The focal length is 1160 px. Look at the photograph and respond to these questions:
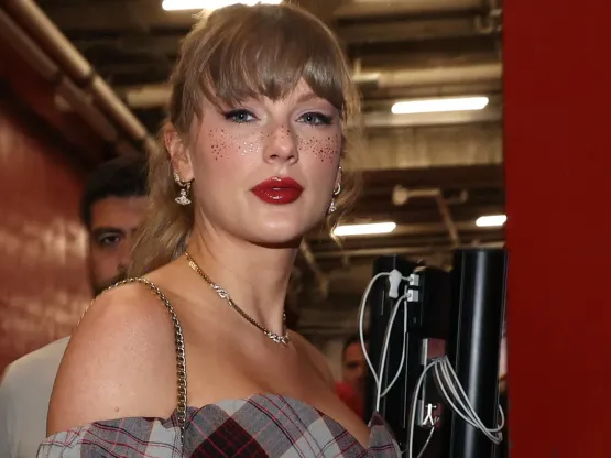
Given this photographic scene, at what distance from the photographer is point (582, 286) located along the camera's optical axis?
1822mm

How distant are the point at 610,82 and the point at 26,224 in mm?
1887

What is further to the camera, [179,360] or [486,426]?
[486,426]

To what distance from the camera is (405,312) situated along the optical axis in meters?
1.46

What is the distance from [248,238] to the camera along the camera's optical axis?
131 cm

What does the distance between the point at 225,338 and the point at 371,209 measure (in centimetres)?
103

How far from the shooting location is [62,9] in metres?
2.68

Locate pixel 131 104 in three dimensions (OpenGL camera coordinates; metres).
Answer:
(-0.40, 0.29, -2.68)

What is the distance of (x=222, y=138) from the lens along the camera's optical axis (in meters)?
1.28

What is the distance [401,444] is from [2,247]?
79.3 inches

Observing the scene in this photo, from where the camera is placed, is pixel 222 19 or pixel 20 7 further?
pixel 20 7

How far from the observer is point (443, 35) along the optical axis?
91.6 inches

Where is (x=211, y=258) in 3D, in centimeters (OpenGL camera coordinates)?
(-11, -3, -134)

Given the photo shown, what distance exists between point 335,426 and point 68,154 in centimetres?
177

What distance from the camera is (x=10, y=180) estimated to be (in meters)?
3.21

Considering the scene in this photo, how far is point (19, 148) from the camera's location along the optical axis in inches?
126

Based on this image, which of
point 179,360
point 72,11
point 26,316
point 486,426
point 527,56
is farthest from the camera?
point 26,316

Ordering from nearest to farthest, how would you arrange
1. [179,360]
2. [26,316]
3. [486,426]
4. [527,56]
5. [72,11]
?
[179,360]
[486,426]
[527,56]
[72,11]
[26,316]

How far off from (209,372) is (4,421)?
2.54 feet

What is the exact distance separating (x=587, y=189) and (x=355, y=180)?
0.53m

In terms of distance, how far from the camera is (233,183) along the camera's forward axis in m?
1.28

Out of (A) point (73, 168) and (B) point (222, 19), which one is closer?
(B) point (222, 19)

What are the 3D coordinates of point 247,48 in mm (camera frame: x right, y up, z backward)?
(-64, 198, -1274)
